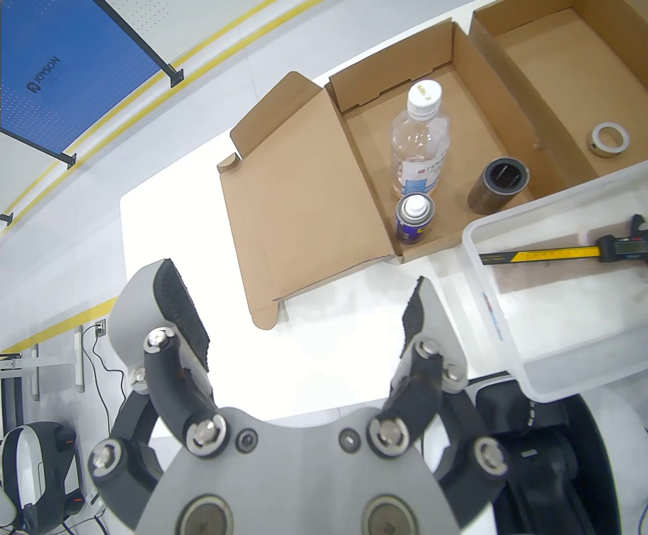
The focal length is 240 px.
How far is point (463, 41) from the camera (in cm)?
33.6
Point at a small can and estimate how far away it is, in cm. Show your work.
Pixel: (415, 211)
Edges: (396, 218), (432, 218)
Span in the image = 432 - 396 = 36 px
Real span ≈ 4.1 cm
Distance = focal length * real span / span in the image = 240 * 4.1 / 36 = 27.3 cm
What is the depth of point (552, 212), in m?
0.31
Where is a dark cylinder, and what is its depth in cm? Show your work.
Pixel: (502, 179)
Edges: (483, 170), (509, 200)
Span in the image = sqrt((509 - 483)^2 + (200 - 170)^2) = 40 px
Real span ≈ 4.8 cm
Distance = focal length * real span / span in the image = 240 * 4.8 / 40 = 28.8 cm
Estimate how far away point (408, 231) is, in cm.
30.9
